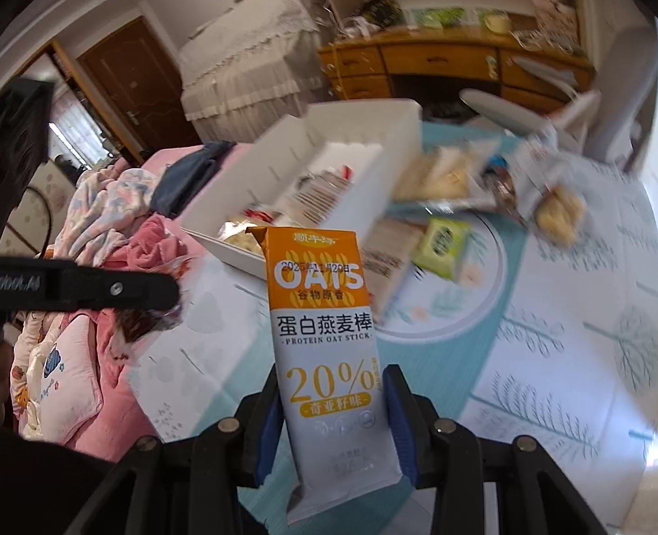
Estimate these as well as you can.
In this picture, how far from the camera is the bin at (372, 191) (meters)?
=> Estimated at 0.305m.
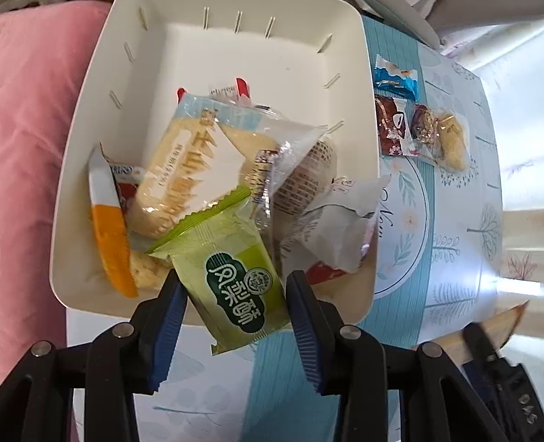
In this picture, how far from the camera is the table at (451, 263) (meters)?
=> Estimated at 0.357m.
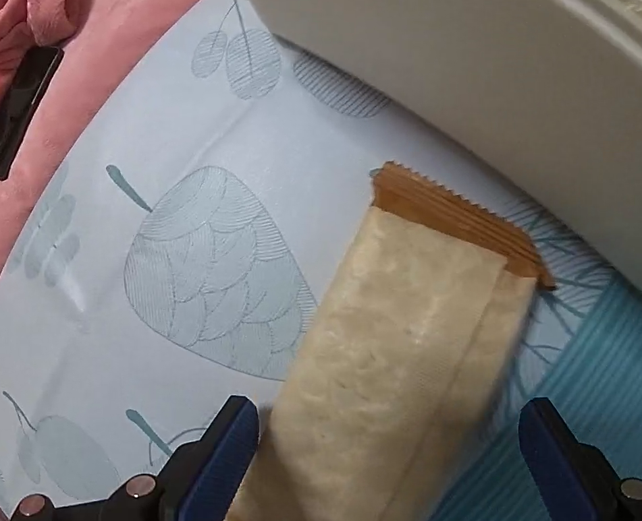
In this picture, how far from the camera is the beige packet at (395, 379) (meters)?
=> Estimated at 0.108m.
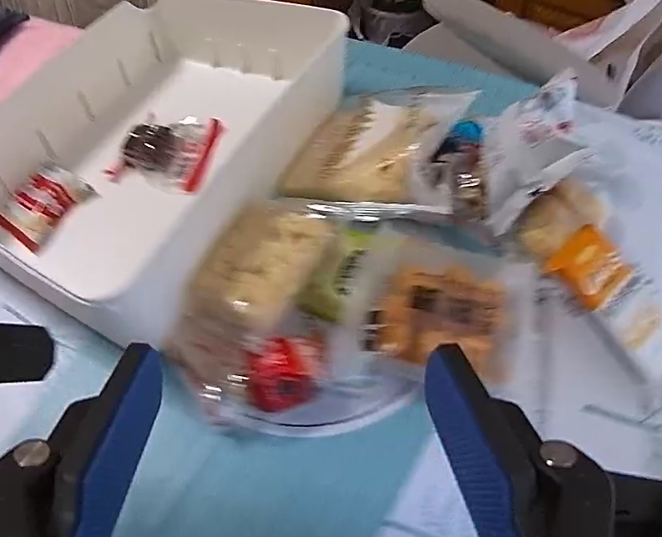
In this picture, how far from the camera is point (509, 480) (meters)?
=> Estimated at 0.080m.
